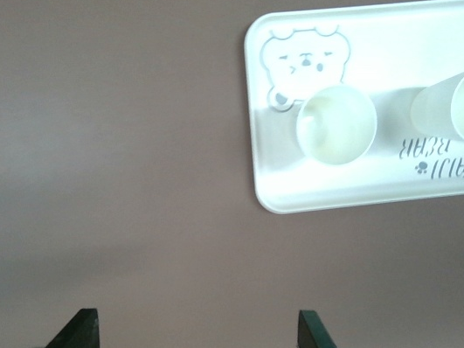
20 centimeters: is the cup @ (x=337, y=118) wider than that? No.
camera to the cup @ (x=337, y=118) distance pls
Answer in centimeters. Close to 39.0 centimeters.
